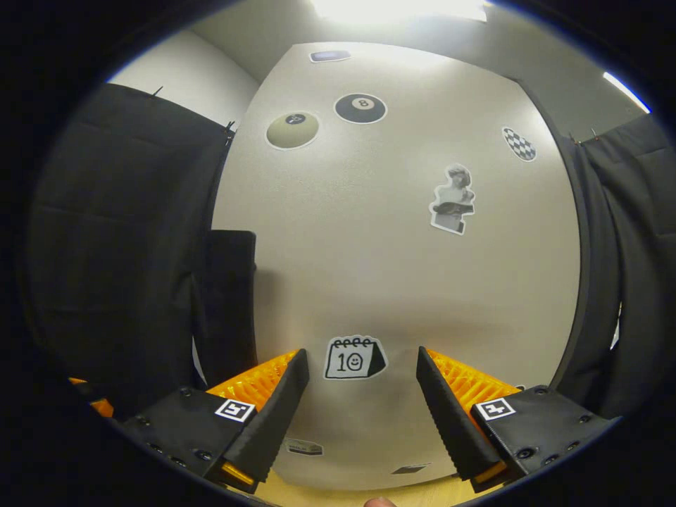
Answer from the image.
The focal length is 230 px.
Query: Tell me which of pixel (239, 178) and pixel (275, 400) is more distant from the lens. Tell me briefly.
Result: Ranking pixel (239, 178) and pixel (275, 400) by depth, the farther comes out as pixel (239, 178).
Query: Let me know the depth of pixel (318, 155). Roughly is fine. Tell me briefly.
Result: In this image, the depth of pixel (318, 155) is roughly 6 inches.
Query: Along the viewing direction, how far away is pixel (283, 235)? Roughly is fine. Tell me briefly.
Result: The z-distance from the camera to pixel (283, 235) is 6 inches.
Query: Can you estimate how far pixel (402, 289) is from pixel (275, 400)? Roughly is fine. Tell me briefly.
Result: Pixel (402, 289) lies at a distance from pixel (275, 400) of about 4 inches.
